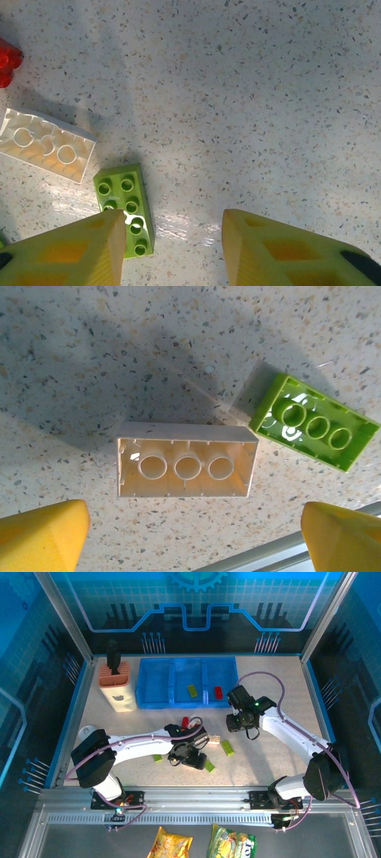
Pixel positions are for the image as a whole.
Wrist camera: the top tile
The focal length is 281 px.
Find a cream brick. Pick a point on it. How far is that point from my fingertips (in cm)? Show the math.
Where the fingertips would meet: at (173, 224), depth ≈ 9.3 cm
Cream brick: at (45, 144), depth ≈ 19.0 cm
Forward = object depth − fingertip depth = 19.0 − 9.3 = 9.7 cm
Right of the fingertips ≈ -8.6 cm
Down from the fingertips ≈ -1.7 cm
Straight-line distance = √(forward² + right² + down²) = √(9.7² + (-8.6)² + (-1.7)²) = 13.1 cm
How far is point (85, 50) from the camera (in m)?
0.203
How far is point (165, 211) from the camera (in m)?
0.216
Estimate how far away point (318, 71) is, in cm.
20.1
